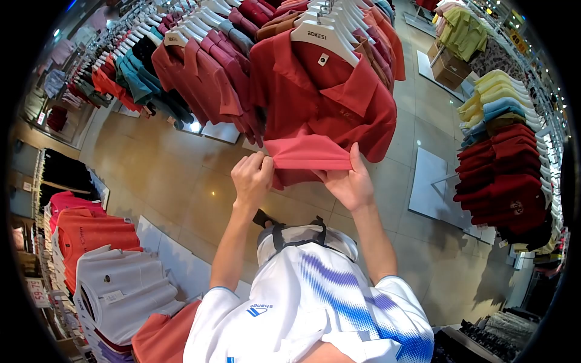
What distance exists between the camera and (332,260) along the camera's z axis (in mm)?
388

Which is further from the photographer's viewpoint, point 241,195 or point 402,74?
point 402,74

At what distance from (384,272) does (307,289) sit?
0.648 feet

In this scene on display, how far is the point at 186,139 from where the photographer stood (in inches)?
69.66

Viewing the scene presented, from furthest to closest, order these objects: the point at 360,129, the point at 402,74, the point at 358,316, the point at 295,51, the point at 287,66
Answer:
the point at 402,74, the point at 360,129, the point at 287,66, the point at 295,51, the point at 358,316

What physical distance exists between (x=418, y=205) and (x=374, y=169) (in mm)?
579

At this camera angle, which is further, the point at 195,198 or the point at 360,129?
the point at 195,198

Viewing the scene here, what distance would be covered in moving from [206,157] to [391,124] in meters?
1.736

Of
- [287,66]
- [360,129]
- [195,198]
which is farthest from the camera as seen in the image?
[195,198]

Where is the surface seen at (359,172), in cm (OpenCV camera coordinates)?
(11.4, -2.1, 31.1)

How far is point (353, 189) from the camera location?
32.9 cm

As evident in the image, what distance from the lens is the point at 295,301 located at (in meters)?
0.266

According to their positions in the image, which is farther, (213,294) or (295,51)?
(295,51)

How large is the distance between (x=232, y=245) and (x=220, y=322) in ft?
0.587

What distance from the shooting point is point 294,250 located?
1.410 feet

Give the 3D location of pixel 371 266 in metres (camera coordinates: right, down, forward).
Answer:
(0.180, 0.189, 0.376)

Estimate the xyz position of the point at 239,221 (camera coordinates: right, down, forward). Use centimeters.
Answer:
(-11.3, 7.5, 36.5)

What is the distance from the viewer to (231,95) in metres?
0.433

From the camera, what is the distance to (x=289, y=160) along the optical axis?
33.5 centimetres

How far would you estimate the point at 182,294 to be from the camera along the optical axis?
4.036 ft

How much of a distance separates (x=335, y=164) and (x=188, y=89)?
65.9 centimetres

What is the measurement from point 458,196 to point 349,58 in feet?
3.816

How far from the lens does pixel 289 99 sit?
19.69 inches
